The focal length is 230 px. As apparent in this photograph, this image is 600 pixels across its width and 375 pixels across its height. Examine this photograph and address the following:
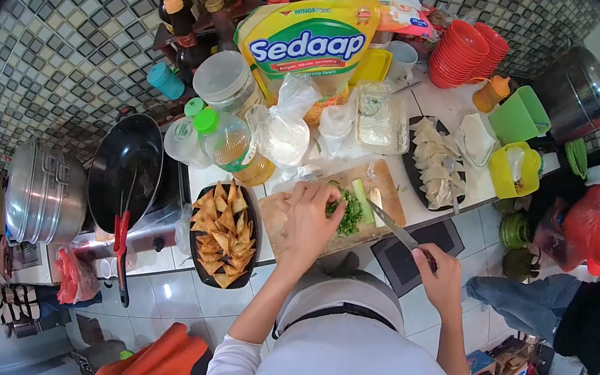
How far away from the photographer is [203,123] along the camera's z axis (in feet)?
0.867

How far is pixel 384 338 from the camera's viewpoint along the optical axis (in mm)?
249

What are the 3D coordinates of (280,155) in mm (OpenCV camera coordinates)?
(-34, -57, 409)

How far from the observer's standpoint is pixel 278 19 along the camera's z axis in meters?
0.253

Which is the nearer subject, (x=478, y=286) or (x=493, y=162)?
(x=493, y=162)

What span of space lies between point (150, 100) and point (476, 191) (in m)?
1.008

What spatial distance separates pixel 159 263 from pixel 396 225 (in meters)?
0.734

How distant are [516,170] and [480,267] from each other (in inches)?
51.02

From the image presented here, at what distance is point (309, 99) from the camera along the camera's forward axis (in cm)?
29.3

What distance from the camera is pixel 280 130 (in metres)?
0.388

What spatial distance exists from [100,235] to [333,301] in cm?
80.0

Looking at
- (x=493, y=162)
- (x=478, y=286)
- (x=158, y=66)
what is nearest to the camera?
(x=158, y=66)

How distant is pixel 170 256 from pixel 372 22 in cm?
82.4

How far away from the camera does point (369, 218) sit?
39.7cm

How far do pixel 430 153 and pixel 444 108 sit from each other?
0.560ft

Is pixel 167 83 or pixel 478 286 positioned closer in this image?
pixel 167 83

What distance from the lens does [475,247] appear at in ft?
4.145

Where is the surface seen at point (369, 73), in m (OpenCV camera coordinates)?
(0.152, -0.257, 0.462)

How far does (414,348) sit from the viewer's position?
0.225 meters

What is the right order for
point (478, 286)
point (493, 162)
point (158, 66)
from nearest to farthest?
1. point (158, 66)
2. point (493, 162)
3. point (478, 286)

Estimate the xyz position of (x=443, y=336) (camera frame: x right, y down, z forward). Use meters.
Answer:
(0.234, 0.238, 0.267)

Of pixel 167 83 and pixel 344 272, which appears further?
pixel 344 272

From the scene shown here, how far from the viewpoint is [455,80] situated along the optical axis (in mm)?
443
